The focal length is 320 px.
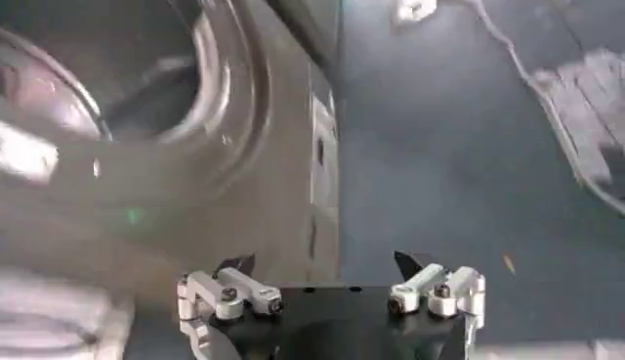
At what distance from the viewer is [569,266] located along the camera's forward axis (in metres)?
0.47

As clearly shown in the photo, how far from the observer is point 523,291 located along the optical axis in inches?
19.15

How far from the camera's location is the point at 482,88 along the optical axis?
2.331 feet

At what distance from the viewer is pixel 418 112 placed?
2.555 ft

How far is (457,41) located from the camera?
0.80 meters

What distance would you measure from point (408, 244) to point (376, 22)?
0.69 meters

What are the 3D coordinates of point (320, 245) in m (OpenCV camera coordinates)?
(0.015, 0.123, 0.654)

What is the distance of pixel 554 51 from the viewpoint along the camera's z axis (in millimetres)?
659

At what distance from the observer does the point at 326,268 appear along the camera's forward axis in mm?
653

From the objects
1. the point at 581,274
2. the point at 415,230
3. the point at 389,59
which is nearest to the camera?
the point at 581,274

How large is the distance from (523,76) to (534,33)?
4.66 inches

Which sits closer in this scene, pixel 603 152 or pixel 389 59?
pixel 603 152

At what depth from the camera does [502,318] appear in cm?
48.4

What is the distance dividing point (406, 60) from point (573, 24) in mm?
351

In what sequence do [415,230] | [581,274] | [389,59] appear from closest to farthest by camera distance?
[581,274]
[415,230]
[389,59]

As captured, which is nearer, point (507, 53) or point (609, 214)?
point (609, 214)

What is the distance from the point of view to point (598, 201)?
49.6cm

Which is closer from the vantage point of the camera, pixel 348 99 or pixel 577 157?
pixel 577 157

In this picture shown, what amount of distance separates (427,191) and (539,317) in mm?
292

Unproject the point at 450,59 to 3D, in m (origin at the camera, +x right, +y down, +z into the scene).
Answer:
(0.337, -0.307, 0.788)

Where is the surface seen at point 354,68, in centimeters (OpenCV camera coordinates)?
(12.3, -34.1, 95.6)

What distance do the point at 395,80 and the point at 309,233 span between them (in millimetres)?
495

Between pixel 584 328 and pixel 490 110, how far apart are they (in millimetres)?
429
